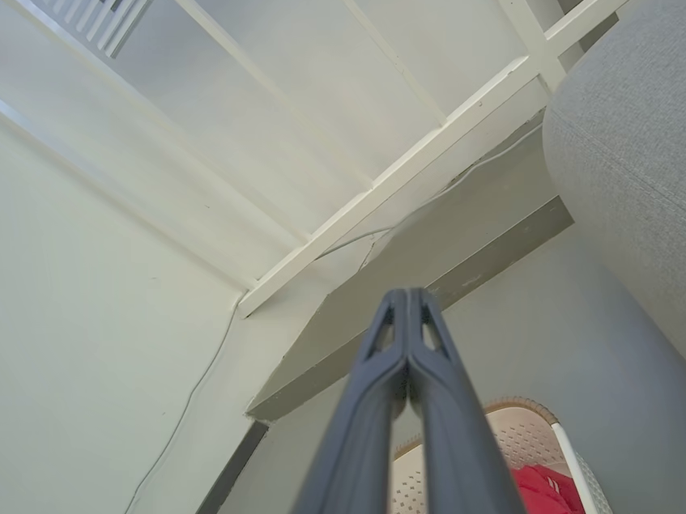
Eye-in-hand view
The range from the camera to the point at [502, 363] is 61.6 cm.
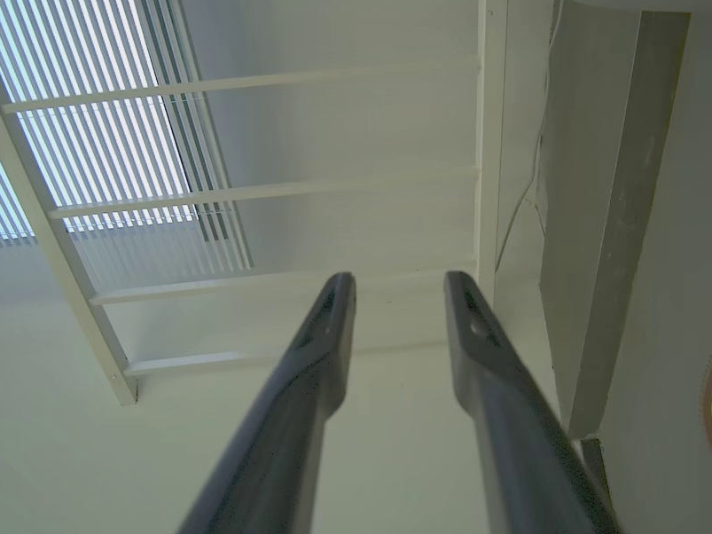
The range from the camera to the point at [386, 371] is 103.5 cm.
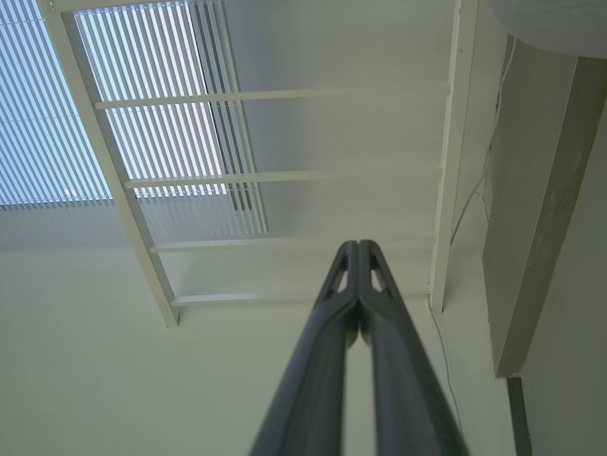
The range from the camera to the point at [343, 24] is 83.0 cm.
